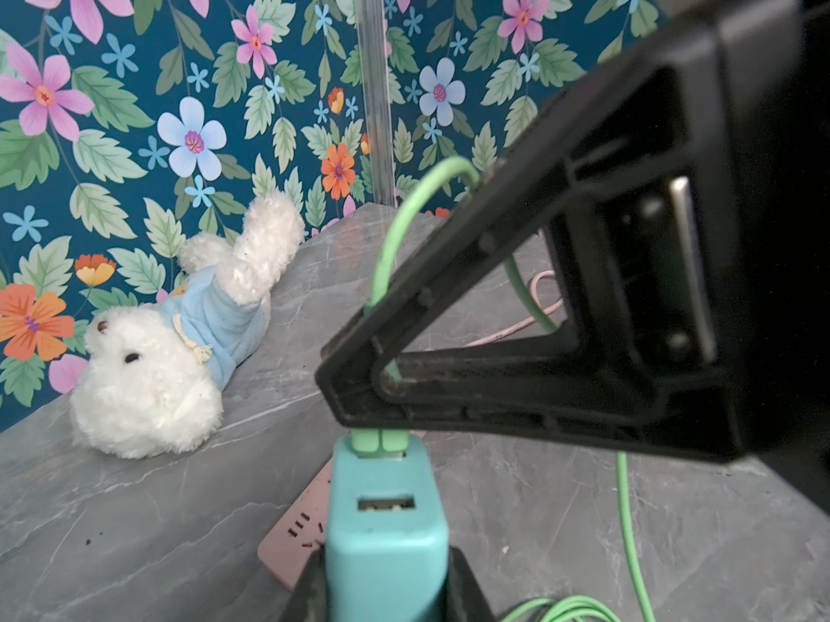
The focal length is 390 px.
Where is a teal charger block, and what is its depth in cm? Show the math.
Pixel: (386, 521)
Endpoints: (326, 553), (448, 553)
Size in the image = 448 - 326 = 122 px
Physical size: about 2.3 cm
Distance = focal length * physical size / size in the image = 390 * 2.3 / 122 = 7.4 cm
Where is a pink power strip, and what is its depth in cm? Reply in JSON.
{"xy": [298, 535], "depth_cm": 26.9}
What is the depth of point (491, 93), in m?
0.584
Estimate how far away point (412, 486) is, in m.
0.083
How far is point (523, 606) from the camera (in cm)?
25.0
